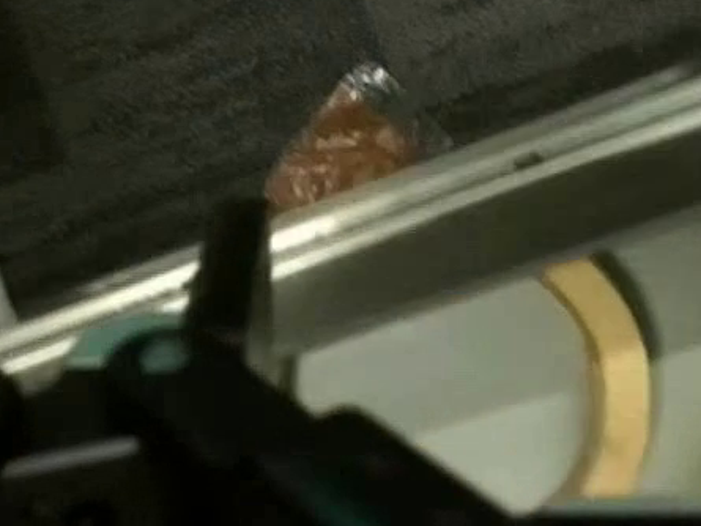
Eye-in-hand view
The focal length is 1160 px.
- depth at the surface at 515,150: 28 centimetres
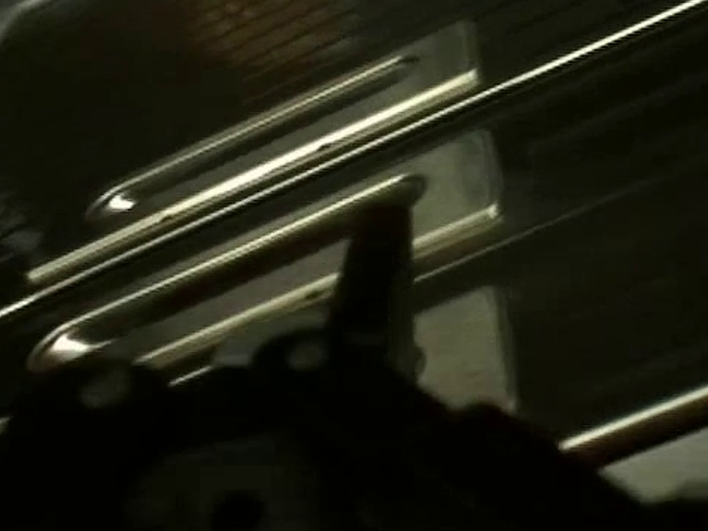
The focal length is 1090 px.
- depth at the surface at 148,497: 10 centimetres
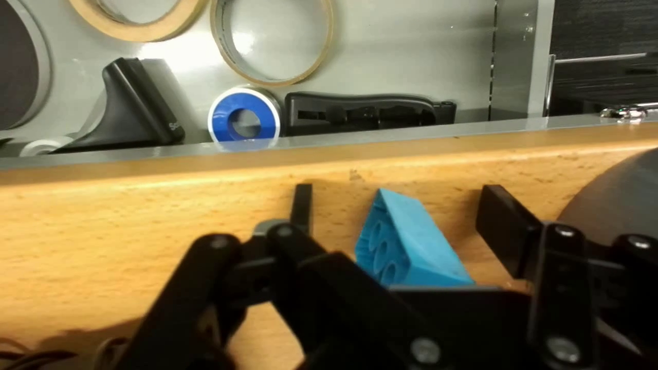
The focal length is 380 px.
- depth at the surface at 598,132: 20 centimetres
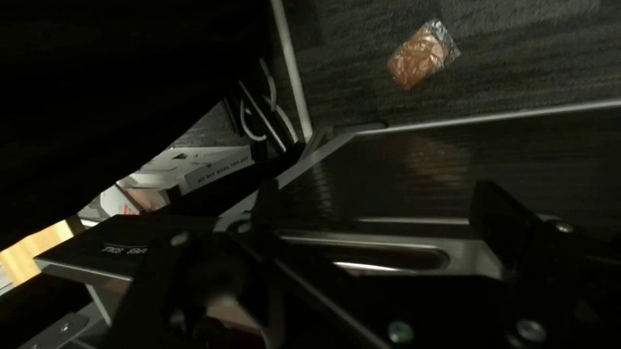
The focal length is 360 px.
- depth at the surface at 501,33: 91 centimetres
